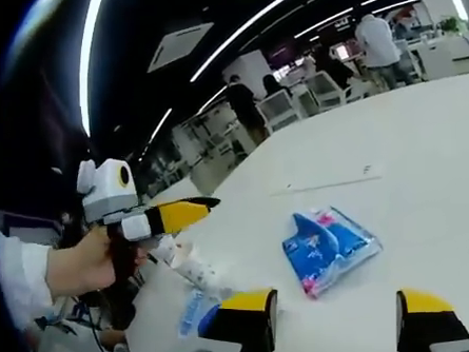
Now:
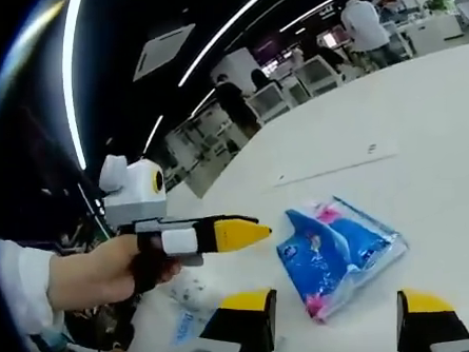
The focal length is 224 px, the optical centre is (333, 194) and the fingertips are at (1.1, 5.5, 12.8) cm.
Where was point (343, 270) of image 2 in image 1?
[332, 259]
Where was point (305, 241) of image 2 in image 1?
[306, 239]
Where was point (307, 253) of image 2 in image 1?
[307, 248]
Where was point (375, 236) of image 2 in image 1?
[359, 238]
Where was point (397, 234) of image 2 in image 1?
[375, 238]
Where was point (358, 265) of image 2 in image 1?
[343, 255]
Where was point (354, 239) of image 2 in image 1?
[343, 239]
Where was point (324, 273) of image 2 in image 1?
[319, 263]
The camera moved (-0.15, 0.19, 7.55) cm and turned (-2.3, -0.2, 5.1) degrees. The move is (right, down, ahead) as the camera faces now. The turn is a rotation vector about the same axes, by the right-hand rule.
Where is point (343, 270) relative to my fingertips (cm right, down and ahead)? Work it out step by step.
Same point in image 1: (332, 259)
Lens distortion: small
Corrected for the turn = (332, 259) rotated by (2.3, 0.2, -5.1) degrees = (338, 249)
Shift in y = 249 − 270 = -21 px
Pixels from centre = 249 − 194 = 55 px
Depth = (focal length × move down − pixels from centre × move ahead) ÷ shift = (224 × 0.19 − 55 × 7.55) ÷ (-21) = (42.56 − 415.25) ÷ (-21) = -372.69 ÷ (-21) = 17.7 cm
Right of the camera ≈ 0.8 cm
Down from the camera ≈ 6.2 cm
From the fingertips = (right, down, depth) − fingertips = (0.8, 6.2, 17.7) − (1.1, 5.5, 12.8) = (-0.3, 0.7, 4.9) cm
Between the fingers? no
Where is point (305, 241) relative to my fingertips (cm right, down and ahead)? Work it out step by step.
Same point in image 1: (306, 239)
Lens distortion: small
Corrected for the turn = (306, 239) rotated by (2.3, 0.2, -5.1) degrees = (311, 232)
Shift in y = 232 − 241 = -9 px, too small to triangulate
Depth by eye ≈ 25.4 cm
Right of the camera = (x − centre x) × depth ÷ focal length = (305 − 333) × 25.4 ÷ 224 = -3.2 cm
Down from the camera = (y − centre y) × depth ÷ focal length = (241 − 194) × 25.4 ÷ 224 = 5.3 cm
From the fingertips = (right, down, depth) − fingertips = (-3.2, 5.3, 25.4) − (1.1, 5.5, 12.8) = (-4.3, -0.2, 12.6) cm
Between the fingers? no
